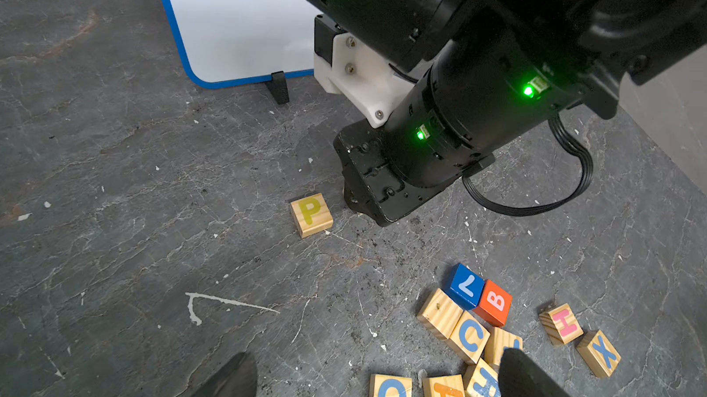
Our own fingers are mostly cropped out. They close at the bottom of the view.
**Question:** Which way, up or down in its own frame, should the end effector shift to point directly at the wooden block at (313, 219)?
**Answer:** down

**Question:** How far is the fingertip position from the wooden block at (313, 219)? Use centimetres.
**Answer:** 18.2

